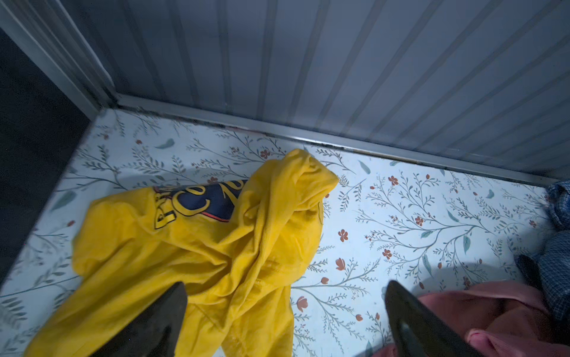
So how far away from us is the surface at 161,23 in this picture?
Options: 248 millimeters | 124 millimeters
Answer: 248 millimeters
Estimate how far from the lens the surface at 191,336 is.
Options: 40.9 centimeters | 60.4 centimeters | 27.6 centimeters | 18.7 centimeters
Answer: 18.7 centimeters
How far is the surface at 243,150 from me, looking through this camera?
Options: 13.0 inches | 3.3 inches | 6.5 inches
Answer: 13.0 inches
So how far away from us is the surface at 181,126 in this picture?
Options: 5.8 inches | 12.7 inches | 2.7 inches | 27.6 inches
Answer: 12.7 inches
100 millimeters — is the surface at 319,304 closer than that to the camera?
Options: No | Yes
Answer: No
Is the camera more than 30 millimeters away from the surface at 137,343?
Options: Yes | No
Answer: Yes
